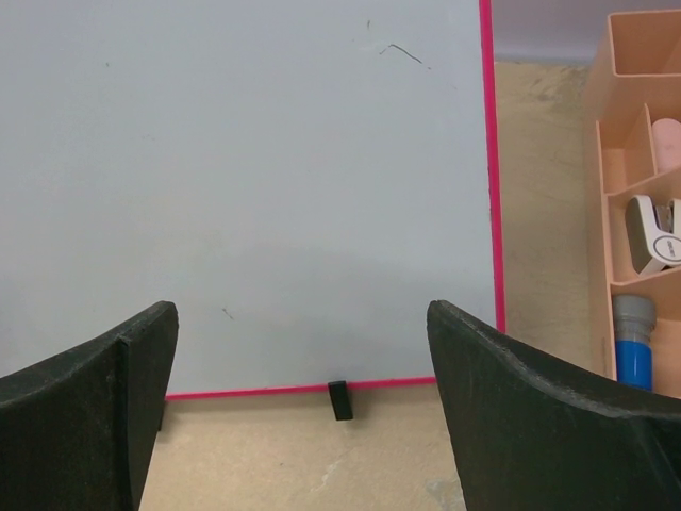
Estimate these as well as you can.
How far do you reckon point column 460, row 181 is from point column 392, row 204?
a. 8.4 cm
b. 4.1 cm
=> b
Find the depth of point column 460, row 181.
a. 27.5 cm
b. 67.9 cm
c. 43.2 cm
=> a
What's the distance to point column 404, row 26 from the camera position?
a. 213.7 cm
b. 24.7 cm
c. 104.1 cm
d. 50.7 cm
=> b
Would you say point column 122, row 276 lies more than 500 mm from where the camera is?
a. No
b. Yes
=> a
